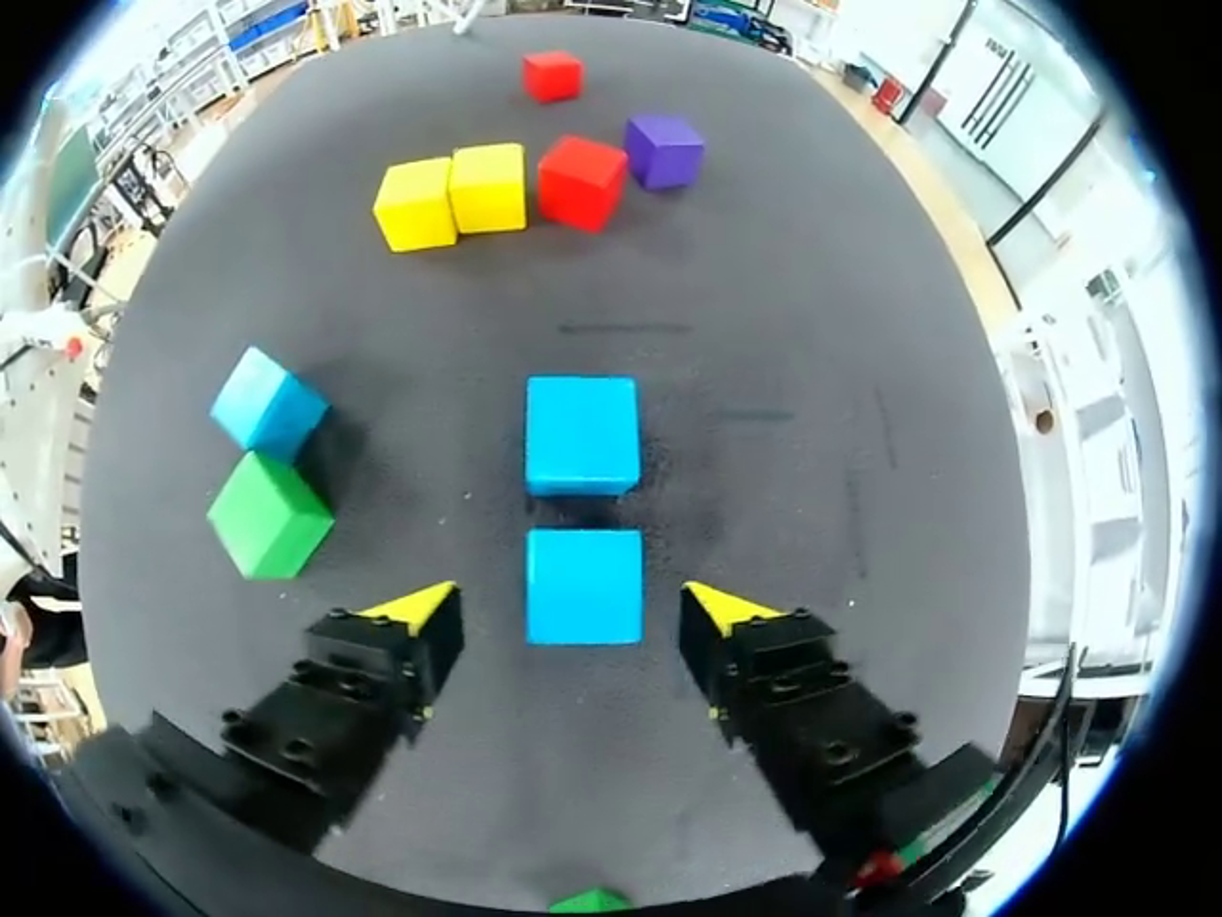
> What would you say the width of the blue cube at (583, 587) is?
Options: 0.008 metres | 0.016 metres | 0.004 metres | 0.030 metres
0.030 metres
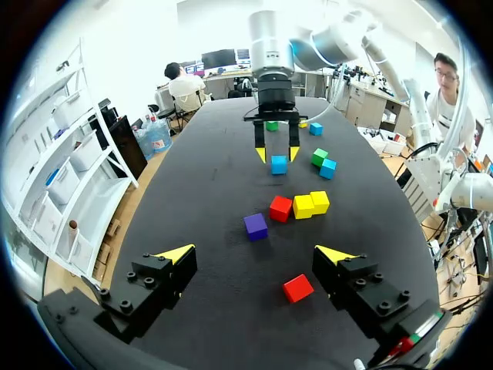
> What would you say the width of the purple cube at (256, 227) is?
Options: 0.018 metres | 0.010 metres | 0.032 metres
0.032 metres
